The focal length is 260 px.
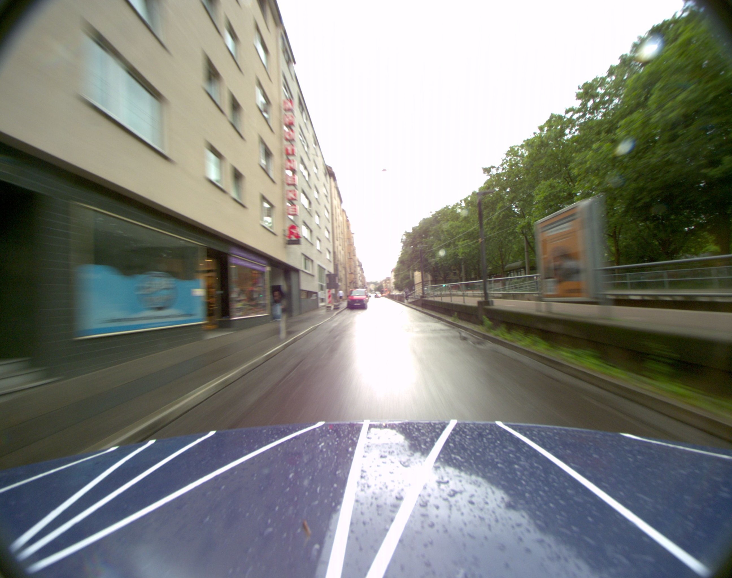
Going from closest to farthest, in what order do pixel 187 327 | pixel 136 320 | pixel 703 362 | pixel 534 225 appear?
pixel 703 362 → pixel 136 320 → pixel 187 327 → pixel 534 225

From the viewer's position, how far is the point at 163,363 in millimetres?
5679

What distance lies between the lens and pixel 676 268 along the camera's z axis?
21819mm

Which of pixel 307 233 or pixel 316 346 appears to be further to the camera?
pixel 307 233

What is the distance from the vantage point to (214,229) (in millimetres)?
7915

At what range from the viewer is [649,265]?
2594cm

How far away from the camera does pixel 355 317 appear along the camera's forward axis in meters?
16.3

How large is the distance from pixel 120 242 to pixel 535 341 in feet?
36.3

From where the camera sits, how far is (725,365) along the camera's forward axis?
9.43 feet

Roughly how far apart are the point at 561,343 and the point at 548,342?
0.43 metres

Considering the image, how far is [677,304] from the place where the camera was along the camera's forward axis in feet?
34.2

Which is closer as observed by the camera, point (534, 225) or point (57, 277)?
point (57, 277)

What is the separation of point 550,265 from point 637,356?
2488 mm

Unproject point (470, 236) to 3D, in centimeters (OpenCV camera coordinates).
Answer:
(1572, -839, 3931)

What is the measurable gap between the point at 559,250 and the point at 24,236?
30.4 feet

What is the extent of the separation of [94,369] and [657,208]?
25.6 meters

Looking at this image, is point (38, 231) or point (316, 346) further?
point (316, 346)

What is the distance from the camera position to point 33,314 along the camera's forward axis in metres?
3.90

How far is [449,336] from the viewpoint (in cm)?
1011

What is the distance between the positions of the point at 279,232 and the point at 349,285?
142ft

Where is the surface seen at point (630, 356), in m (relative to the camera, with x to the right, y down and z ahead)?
(3.81, 0.94, 3.73)

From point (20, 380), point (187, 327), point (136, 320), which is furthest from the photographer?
point (187, 327)

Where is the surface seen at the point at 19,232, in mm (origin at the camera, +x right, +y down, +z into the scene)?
(-5329, -916, 3939)
